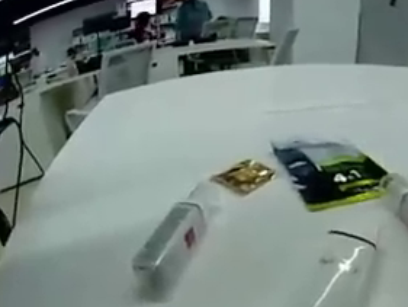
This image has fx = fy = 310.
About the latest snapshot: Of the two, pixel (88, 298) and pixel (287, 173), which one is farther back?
It would be pixel (287, 173).
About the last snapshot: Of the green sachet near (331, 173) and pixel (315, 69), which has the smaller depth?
The green sachet near (331, 173) is in front.
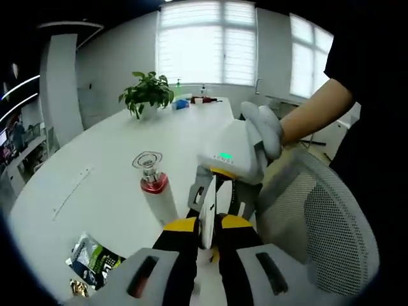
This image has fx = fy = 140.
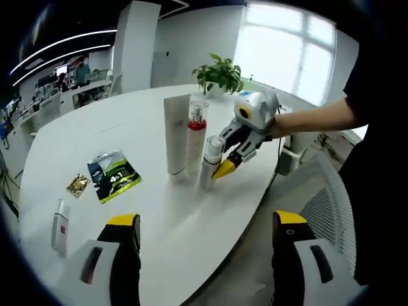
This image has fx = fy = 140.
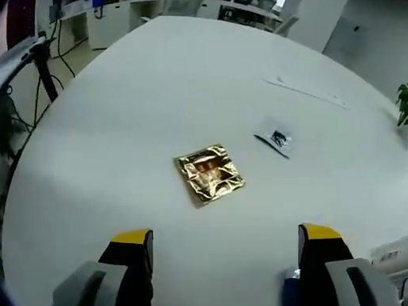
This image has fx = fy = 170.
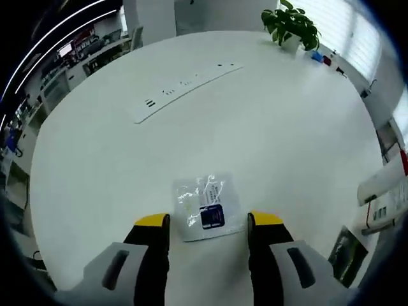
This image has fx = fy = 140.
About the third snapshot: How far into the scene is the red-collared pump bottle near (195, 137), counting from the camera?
Maybe 26.6 centimeters.
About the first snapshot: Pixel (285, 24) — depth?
The depth is 289.4 centimeters.
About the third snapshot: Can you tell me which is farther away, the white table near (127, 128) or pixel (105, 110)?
Probably pixel (105, 110).
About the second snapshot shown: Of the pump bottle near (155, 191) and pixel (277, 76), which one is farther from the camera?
My answer is pixel (277, 76).
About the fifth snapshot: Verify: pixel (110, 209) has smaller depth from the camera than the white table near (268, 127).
Yes.
